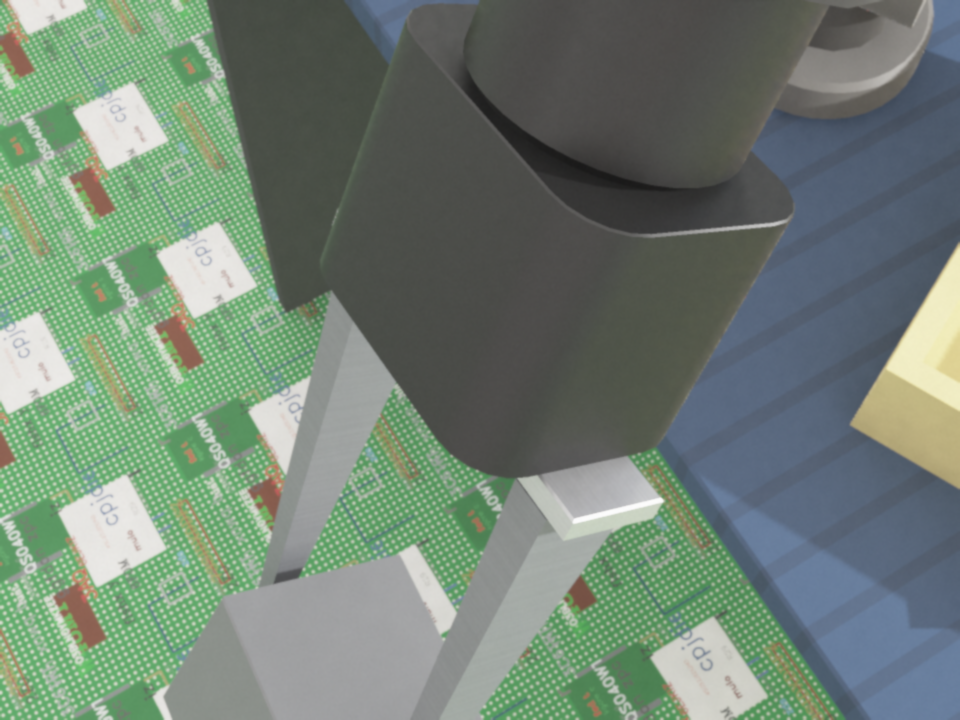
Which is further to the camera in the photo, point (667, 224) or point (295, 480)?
point (295, 480)

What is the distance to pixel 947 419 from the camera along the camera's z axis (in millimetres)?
746

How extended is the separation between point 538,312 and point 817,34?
2.144ft

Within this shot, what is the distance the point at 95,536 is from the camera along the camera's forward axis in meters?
1.735

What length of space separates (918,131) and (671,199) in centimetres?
67.6

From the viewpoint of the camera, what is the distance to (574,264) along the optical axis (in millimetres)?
252

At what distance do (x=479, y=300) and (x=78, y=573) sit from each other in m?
1.542

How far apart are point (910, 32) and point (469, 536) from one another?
0.991 meters

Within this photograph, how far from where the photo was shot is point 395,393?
1.815 m

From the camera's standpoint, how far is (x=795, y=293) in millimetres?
843

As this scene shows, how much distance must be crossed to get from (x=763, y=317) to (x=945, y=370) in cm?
10.3

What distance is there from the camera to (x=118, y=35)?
2.028 metres

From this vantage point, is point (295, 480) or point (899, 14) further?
point (899, 14)

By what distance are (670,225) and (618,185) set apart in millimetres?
12

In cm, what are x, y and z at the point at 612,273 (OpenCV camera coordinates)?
(2.3, -1.5, 25.3)

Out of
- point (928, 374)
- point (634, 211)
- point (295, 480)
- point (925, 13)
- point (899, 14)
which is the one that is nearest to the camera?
point (634, 211)

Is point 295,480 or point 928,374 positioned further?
point 928,374

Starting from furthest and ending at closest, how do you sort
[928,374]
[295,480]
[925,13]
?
[925,13] > [928,374] > [295,480]

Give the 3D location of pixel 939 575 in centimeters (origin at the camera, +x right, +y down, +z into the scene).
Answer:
(24.0, 11.3, 77.6)

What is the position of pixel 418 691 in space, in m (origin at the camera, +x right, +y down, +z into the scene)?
(-0.016, 0.084, 0.376)

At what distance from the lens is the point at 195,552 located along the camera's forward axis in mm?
1729

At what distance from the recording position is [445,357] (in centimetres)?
27.8

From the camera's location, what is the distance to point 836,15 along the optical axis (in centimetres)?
84.0
